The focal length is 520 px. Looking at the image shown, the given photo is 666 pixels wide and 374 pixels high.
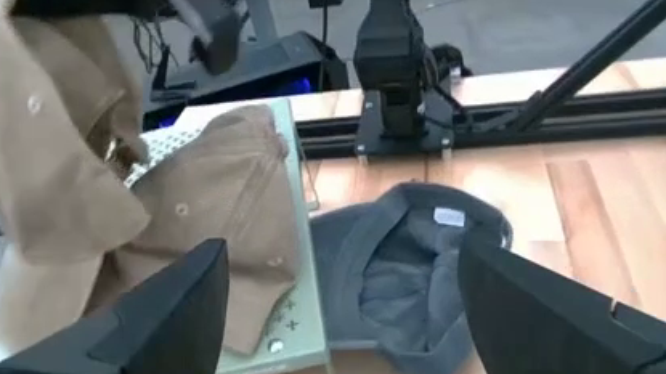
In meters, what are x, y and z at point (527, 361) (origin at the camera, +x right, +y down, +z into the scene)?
(0.030, 0.027, 0.083)

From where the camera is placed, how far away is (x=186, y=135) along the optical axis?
540 mm

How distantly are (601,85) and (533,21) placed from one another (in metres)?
2.35

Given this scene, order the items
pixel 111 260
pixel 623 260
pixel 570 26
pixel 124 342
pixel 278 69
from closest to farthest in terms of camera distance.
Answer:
pixel 124 342
pixel 111 260
pixel 623 260
pixel 278 69
pixel 570 26

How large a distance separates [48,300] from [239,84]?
1.12 metres

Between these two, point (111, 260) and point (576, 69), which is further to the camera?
point (576, 69)

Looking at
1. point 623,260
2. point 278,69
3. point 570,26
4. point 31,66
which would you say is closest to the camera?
point 31,66

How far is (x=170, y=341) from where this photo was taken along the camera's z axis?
7.1 cm

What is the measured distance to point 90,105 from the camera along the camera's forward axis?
305 millimetres

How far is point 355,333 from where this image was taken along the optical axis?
1.471 ft

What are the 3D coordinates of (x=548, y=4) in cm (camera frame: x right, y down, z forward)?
(121.4, -104.0, 299.1)

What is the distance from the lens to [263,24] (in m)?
2.20

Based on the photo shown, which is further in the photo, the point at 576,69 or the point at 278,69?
the point at 278,69

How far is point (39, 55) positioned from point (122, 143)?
75mm

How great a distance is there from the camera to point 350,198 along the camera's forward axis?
0.64 meters

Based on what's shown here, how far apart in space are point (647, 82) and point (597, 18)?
2.36m

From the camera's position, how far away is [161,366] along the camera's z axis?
0.07 metres

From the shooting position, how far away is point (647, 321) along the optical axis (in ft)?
0.23

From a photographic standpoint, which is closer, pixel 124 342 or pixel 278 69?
pixel 124 342

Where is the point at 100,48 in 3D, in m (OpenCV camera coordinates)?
(-0.146, -0.086, 0.313)

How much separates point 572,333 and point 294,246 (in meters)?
0.27

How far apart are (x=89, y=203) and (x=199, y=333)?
0.711ft

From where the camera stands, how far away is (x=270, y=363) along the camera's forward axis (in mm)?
302
